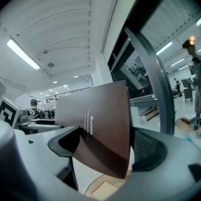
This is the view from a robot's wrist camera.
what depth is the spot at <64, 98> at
16.0 cm.

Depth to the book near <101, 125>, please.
9.5 cm.

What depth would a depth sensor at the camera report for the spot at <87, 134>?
10.3 cm.

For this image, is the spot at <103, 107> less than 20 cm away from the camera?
Yes.

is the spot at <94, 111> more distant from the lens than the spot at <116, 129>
Yes.

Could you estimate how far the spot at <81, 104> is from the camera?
12.3 cm.

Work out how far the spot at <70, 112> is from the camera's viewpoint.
13.6 cm.

